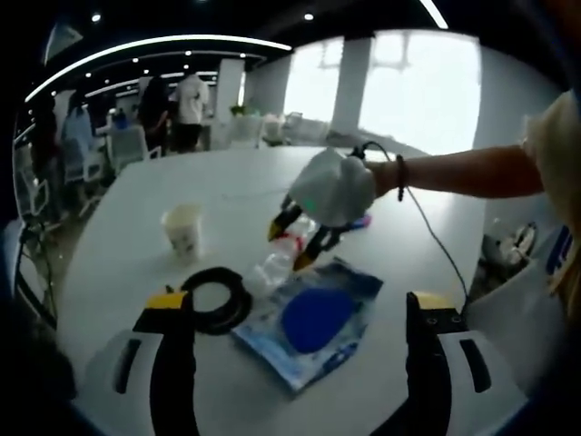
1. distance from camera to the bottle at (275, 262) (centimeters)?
27 centimeters.
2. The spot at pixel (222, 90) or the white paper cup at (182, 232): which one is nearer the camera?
The white paper cup at (182, 232).
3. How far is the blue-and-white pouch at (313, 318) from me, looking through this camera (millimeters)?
225 millimeters.
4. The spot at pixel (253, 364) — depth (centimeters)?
16 centimeters.
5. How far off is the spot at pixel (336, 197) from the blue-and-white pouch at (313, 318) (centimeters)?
16 centimeters.
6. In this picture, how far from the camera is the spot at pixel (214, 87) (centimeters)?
423 centimeters.
